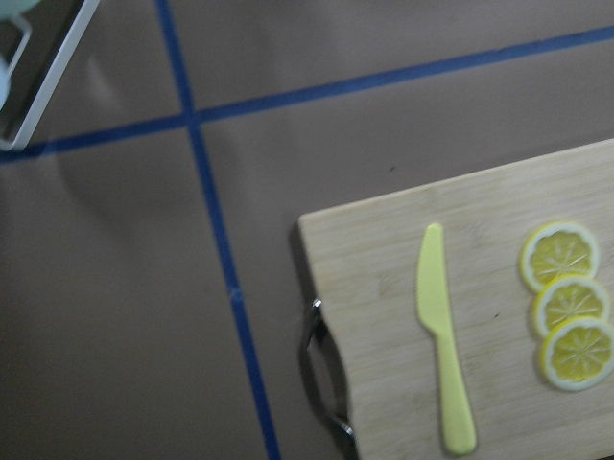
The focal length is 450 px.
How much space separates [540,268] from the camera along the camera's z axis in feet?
1.063

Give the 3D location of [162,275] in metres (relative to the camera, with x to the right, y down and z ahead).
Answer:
(-0.105, 0.031, 0.325)

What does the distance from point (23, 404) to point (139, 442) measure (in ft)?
0.287

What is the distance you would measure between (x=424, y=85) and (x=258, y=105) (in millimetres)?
123

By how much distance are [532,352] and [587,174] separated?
136 mm

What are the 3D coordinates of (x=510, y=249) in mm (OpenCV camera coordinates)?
(147, 12, 323)

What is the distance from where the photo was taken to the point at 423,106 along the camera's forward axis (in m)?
0.329

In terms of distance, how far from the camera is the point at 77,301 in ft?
1.056

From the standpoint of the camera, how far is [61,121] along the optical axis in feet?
1.036

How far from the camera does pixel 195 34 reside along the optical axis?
1.042ft

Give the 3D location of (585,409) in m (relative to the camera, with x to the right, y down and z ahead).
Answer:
(0.208, 0.133, 0.332)

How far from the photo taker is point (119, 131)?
1.045 ft

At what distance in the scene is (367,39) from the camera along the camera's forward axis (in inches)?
12.78

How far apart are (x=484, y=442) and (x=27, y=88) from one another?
41.4 centimetres

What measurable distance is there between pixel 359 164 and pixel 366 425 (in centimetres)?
19.0

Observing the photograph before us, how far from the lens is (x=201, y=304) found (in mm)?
328

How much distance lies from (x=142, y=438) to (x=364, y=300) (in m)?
0.193

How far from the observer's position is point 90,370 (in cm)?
32.5
